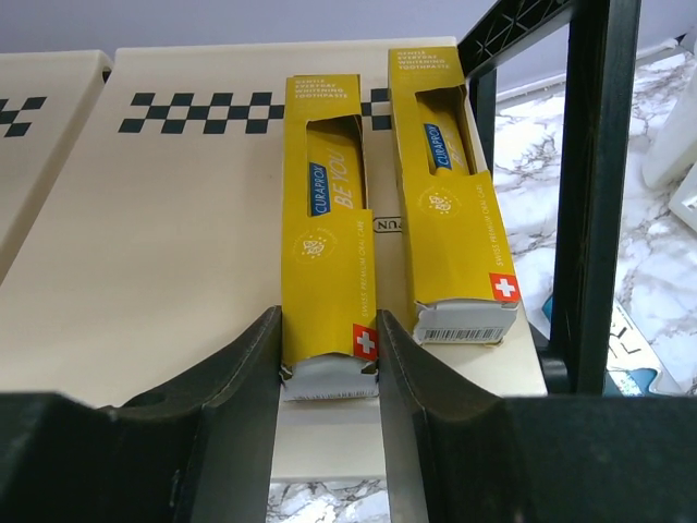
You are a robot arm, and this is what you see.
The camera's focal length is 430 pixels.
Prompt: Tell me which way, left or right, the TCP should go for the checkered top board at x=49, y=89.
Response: left

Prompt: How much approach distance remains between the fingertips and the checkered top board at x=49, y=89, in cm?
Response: about 17.6 centimeters

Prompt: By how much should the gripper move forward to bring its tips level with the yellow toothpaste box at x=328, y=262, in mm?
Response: about 15 millimeters

